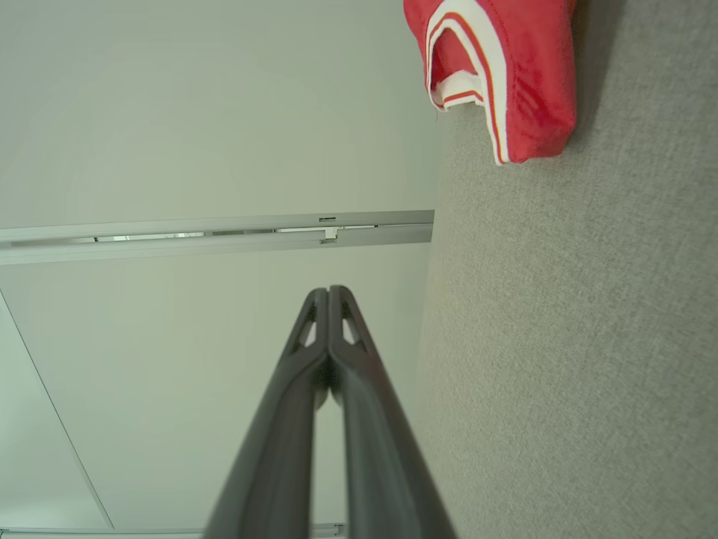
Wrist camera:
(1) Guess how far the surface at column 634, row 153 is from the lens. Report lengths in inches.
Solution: 5.9 in
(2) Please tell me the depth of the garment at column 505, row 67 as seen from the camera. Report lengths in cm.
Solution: 17.2 cm
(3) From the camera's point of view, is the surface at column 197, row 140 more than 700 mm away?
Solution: no
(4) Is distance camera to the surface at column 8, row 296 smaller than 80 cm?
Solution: yes
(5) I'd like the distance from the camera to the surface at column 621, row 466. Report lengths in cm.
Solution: 17.2 cm
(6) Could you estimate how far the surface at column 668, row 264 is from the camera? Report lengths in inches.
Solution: 5.6 in
